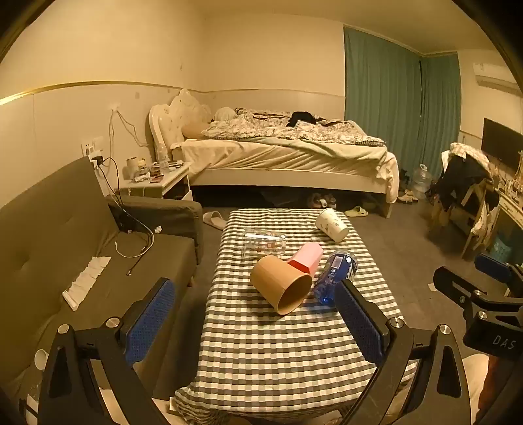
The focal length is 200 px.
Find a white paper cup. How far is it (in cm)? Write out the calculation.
Location: (332, 226)
Endpoints: (324, 233), (340, 217)
Size in the image = √((340 - 324)² + (233 - 217)²) = 23 px
True size ≈ 6.2 cm
Distance from the camera = focal length · true size / size in the image = 200 · 6.2 / 23 = 53.9 cm
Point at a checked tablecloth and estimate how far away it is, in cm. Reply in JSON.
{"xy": [278, 353], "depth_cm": 27.6}
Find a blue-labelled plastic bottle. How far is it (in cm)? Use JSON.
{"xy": [335, 276], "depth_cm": 33.8}
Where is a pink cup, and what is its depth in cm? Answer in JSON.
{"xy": [306, 258], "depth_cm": 39.1}
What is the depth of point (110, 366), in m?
0.042
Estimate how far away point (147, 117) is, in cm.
130.6
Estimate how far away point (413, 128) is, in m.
2.357
